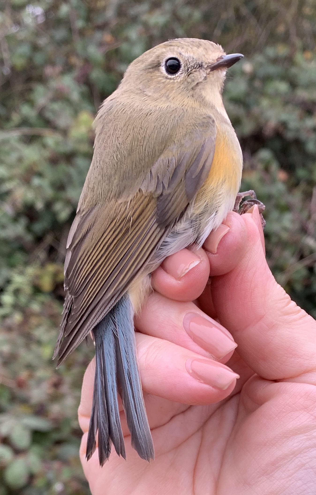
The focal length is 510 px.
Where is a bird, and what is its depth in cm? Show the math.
Pixel: (146, 216)
Edge pixels: (86, 457), (190, 38)
Apparent span = sqrt((190 - 86)^2 + (457 - 38)^2) = 432 px
Real span: about 12.0 cm
Depth = focal length * real span / apparent span = 510 * 12.0 / 432 = 14.2 cm
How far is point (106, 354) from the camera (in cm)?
13.7
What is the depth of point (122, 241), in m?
0.14
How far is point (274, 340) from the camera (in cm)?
13.5
